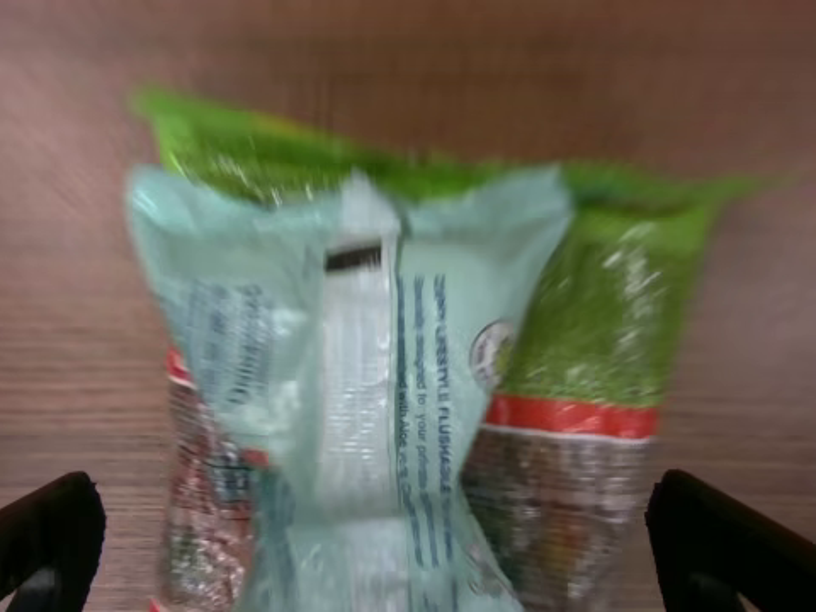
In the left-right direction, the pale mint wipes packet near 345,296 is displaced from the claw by 5 millimetres left.
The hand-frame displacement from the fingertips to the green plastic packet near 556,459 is 45 millimetres right, 21 millimetres down and 35 millimetres forward.
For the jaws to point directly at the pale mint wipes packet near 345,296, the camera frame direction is up.
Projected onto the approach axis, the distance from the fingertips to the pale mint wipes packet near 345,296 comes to 25 millimetres.
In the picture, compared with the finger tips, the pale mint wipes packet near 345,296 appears higher.
